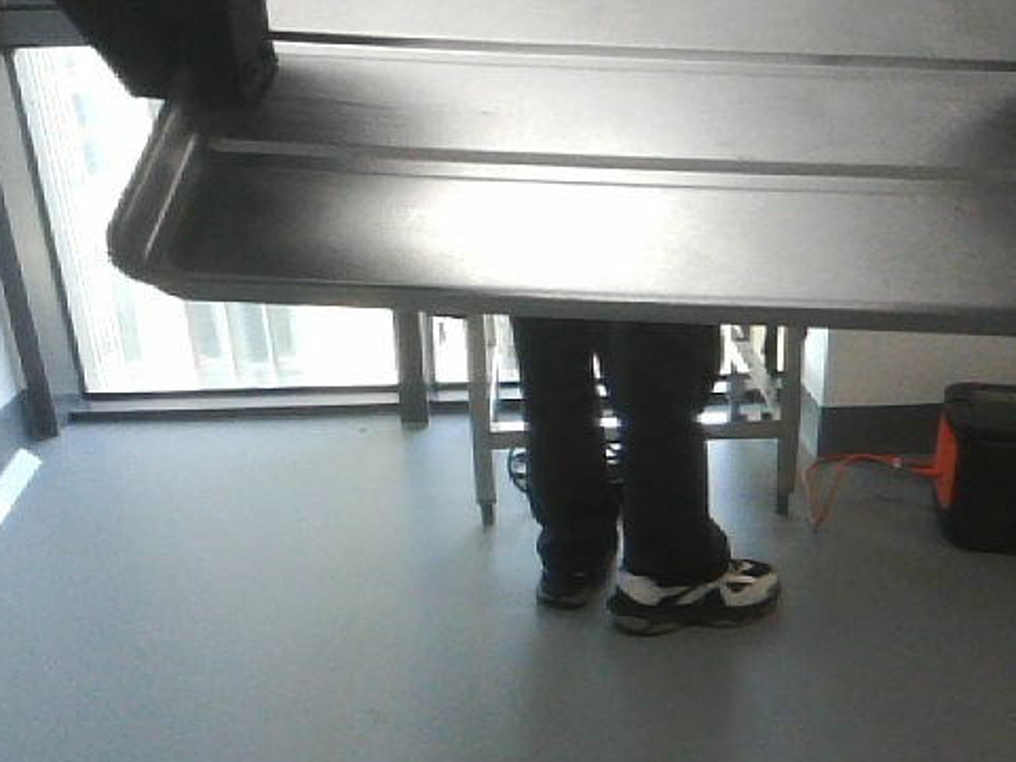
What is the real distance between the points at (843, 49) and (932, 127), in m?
0.04
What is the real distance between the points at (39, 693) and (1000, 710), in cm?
143.8
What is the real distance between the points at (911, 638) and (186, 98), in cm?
158.8
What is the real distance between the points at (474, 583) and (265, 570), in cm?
39.1
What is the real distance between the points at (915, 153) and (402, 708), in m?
1.38
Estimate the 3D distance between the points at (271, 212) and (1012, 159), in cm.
17.7
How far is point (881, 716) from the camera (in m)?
1.48
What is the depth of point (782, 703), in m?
1.53
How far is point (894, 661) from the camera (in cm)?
160.3
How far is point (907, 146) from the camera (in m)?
0.25
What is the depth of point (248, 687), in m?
1.59
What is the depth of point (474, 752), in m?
1.45
